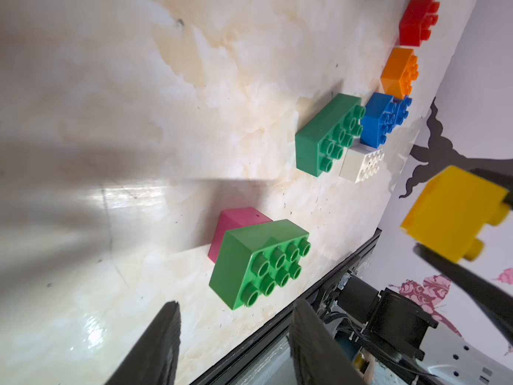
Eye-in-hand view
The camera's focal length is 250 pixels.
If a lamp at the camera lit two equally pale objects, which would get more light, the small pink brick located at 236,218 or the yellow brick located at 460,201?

the yellow brick

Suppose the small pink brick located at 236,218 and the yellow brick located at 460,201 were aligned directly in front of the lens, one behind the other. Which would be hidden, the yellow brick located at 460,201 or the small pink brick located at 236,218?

the small pink brick

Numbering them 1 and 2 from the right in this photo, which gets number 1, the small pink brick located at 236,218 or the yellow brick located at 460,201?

the yellow brick

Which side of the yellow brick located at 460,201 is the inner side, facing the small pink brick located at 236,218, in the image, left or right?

left

